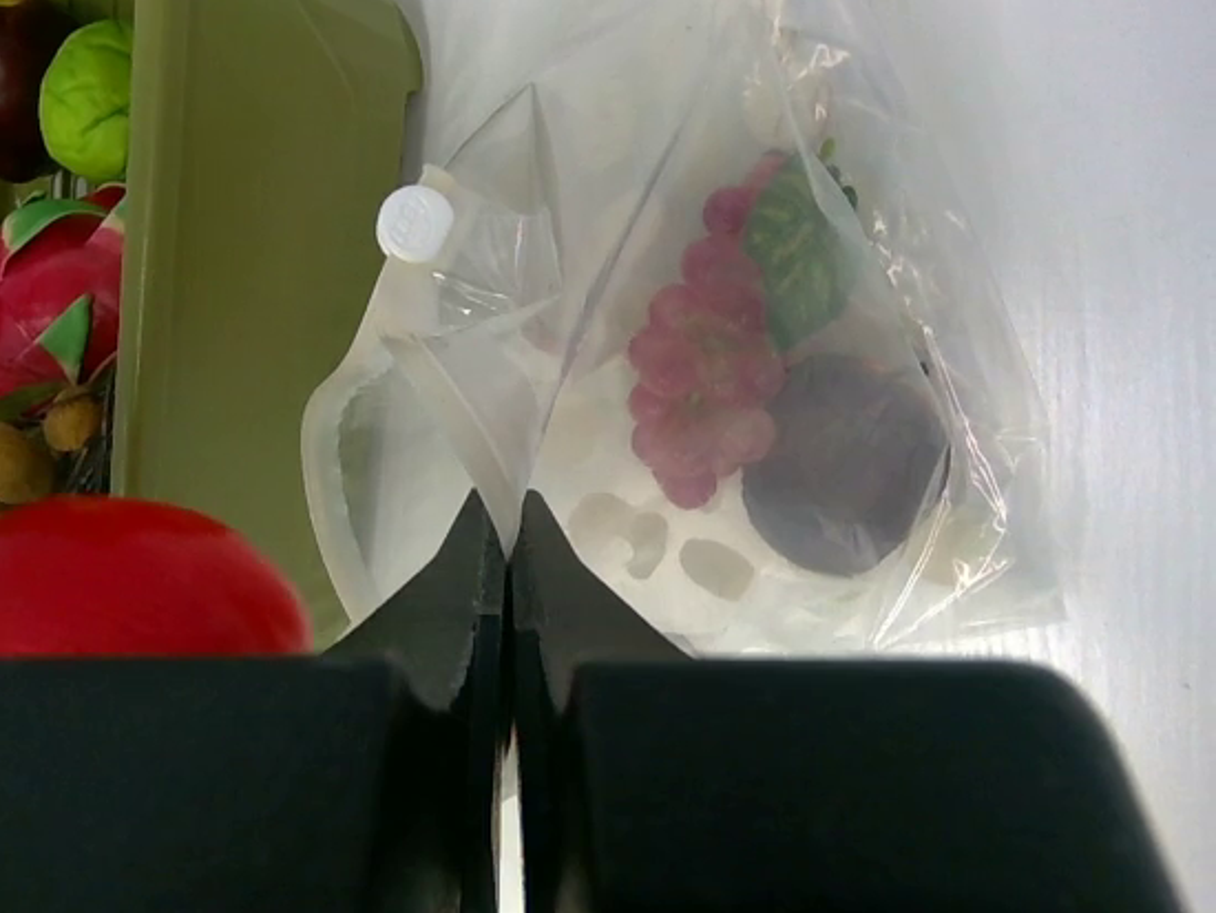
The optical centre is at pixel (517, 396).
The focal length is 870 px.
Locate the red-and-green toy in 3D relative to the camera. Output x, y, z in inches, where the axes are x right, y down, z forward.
(-7.4, -1.3, 13.3)
